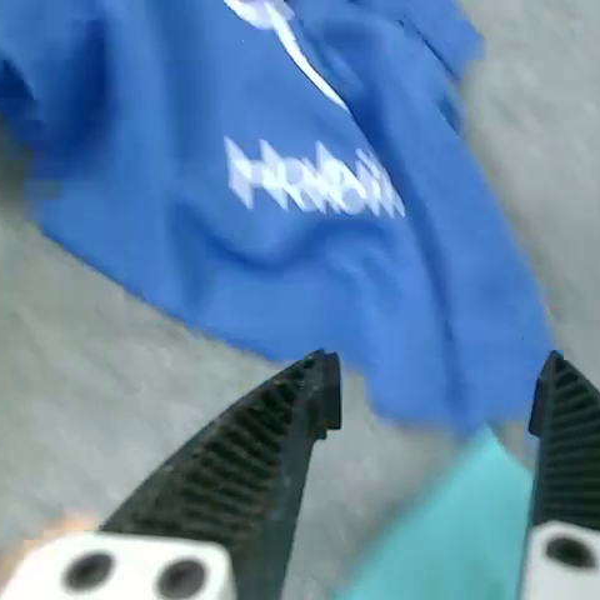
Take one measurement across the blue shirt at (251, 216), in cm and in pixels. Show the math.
Actual size ≈ 20.2 cm
Endpoints: (38, 216), (501, 216)
Size in pixels = 501 − 38 = 463 px
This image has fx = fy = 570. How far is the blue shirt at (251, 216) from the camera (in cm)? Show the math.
Depth = focal length × actual size / size in pixels = 570 × 20.2 / 463 = 24.9 cm
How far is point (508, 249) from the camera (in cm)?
26.6
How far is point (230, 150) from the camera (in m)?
0.25
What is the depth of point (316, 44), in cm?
24.3
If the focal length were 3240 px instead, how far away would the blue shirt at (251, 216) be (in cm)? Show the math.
Depth = focal length × actual size / size in pixels = 3240 × 20.2 / 463 = 141.4 cm
